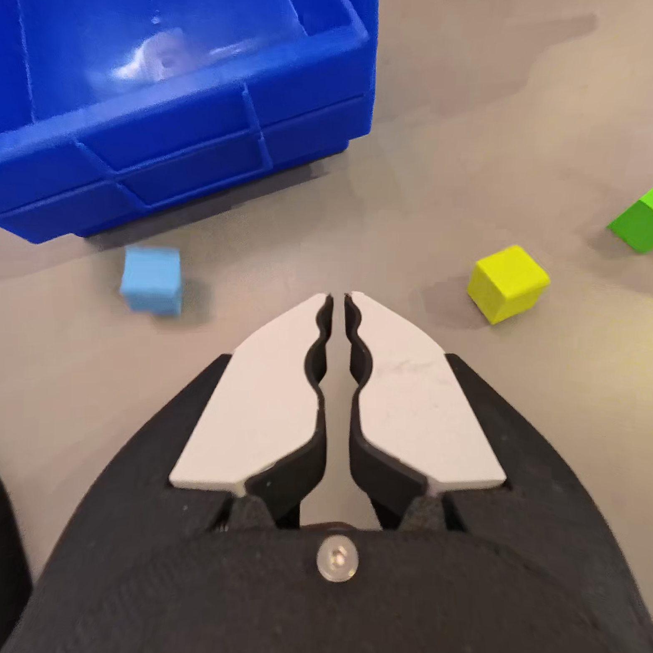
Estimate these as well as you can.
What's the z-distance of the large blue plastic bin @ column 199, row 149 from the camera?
17.1 cm
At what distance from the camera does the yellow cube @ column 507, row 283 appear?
16.2 cm
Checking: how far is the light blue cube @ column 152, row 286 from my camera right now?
17.9 cm
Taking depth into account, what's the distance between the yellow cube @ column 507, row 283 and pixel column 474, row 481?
12.8 cm
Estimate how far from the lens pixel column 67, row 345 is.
20.4 cm
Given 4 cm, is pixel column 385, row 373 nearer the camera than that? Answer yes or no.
No
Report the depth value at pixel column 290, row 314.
11.1 cm
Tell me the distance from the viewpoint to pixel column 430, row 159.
22.1 cm
